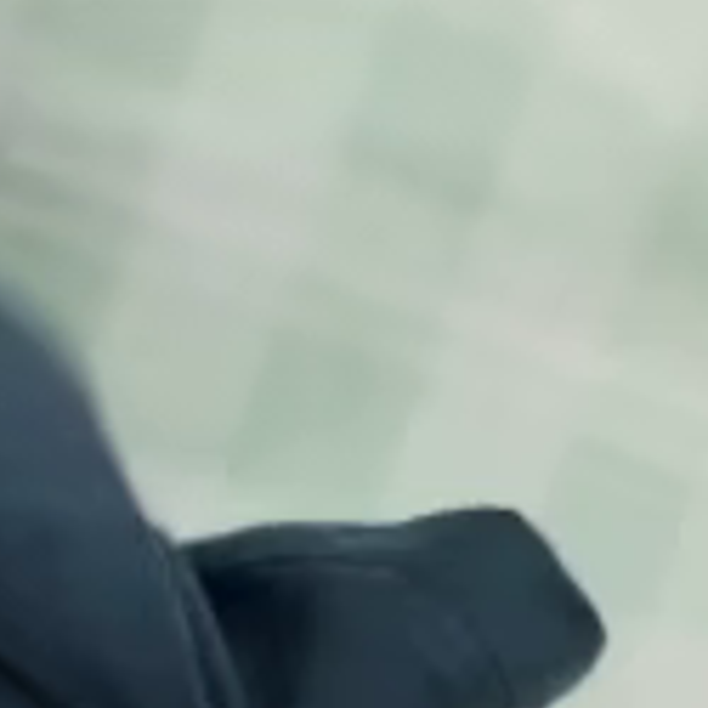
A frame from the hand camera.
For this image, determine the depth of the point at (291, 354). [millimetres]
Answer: 326 millimetres
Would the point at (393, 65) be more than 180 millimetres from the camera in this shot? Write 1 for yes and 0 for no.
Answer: 1
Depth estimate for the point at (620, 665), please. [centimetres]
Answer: 34.5 centimetres
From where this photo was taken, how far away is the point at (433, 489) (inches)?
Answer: 13.1 inches
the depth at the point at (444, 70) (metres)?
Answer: 0.334 metres
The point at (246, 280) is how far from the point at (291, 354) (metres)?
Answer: 0.021 metres
